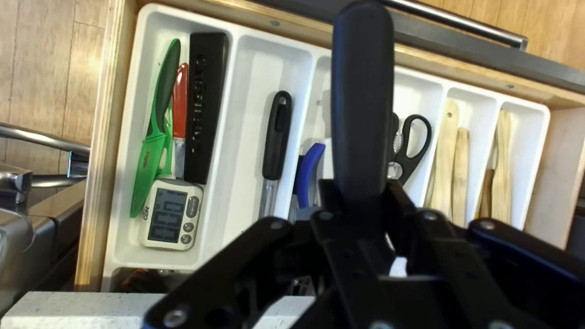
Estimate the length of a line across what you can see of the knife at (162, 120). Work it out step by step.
Actual size ≈ 17.2 cm
Endpoints: (150, 187), (177, 39)
Size in pixels = √((177 - 150)² + (187 - 39)²) = 150 px
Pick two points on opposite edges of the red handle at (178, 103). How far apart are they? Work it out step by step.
Actual size ≈ 8.4 cm
Endpoints: (178, 137), (180, 65)
Size in pixels = √((180 - 178)² + (137 - 65)²) = 72 px
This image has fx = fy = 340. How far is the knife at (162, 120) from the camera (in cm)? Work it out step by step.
Distance = focal length · actual size / size in pixels = 340 · 17.2 / 150 = 39.0 cm
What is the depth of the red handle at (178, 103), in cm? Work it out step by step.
Distance = focal length · actual size / size in pixels = 340 · 8.4 / 72 = 39.7 cm
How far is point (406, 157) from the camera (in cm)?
46.2
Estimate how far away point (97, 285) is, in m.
0.349
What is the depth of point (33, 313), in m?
0.246
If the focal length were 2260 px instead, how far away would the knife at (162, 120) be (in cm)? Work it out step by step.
Distance = focal length · actual size / size in pixels = 2260 · 17.2 / 150 = 259.1 cm
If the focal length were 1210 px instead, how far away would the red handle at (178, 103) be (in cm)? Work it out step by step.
Distance = focal length · actual size / size in pixels = 1210 · 8.4 / 72 = 141.2 cm
